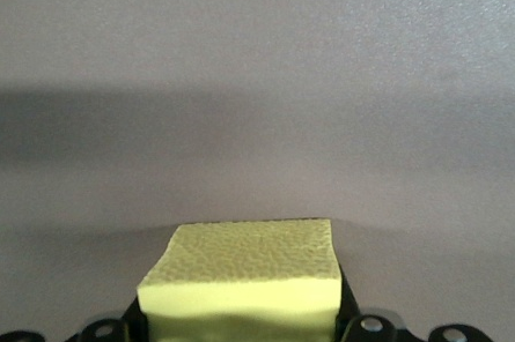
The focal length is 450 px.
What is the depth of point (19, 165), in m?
0.175
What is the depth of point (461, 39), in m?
0.169
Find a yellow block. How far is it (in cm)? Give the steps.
Location: (238, 300)
Edge pixels: (141, 306), (338, 306)
Size in the image = 338 - 141 = 197 px
Physical size: about 5.5 cm
Distance = focal length * physical size / size in the image = 450 * 5.5 / 197 = 12.6 cm
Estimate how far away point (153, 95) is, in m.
0.172
